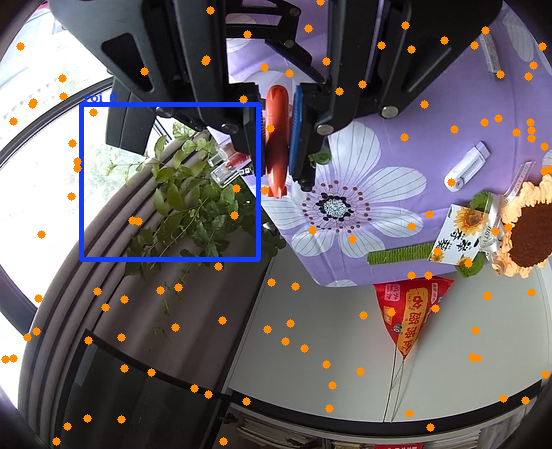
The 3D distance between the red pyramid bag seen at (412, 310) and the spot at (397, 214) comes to 250 mm.
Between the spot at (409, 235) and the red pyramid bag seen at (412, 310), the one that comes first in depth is the spot at (409, 235).
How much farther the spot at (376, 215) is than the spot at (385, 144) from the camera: 71 mm.
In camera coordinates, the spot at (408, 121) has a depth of 175 mm.
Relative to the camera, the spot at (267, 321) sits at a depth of 708 mm.
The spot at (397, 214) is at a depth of 263 mm.
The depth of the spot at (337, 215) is 299 mm.
